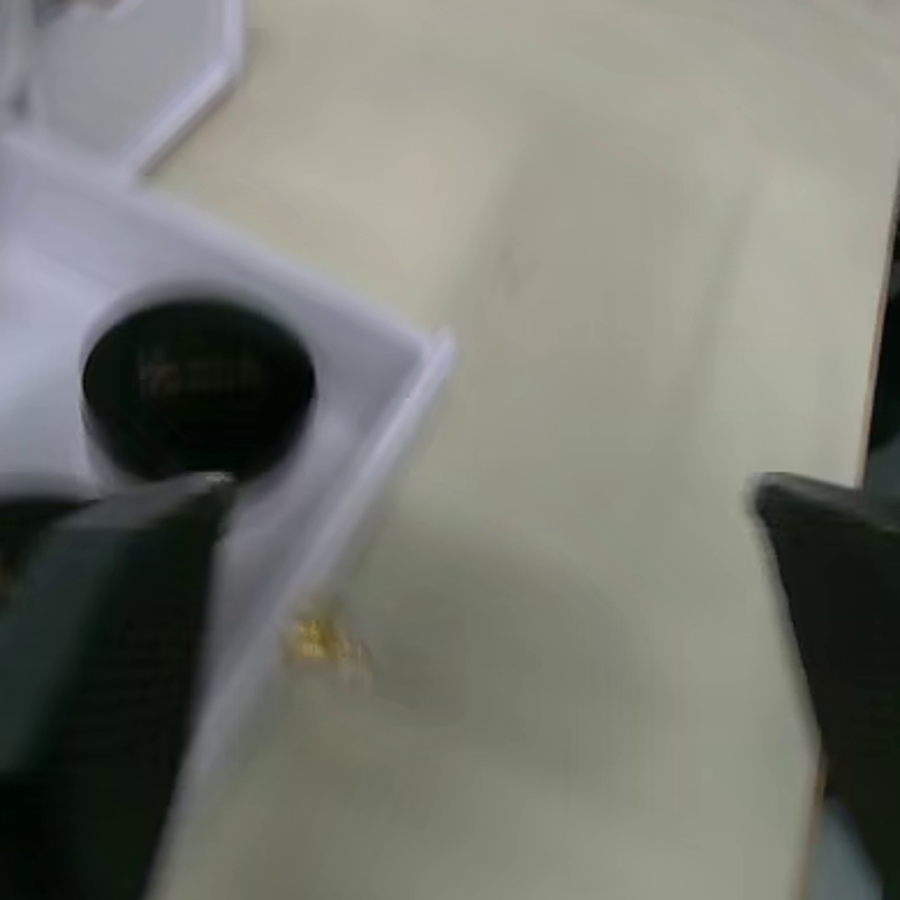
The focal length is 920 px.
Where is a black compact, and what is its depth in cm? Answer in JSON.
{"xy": [202, 387], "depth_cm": 20.0}
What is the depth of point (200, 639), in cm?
8.5
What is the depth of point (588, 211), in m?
0.332
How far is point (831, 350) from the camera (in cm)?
31.2
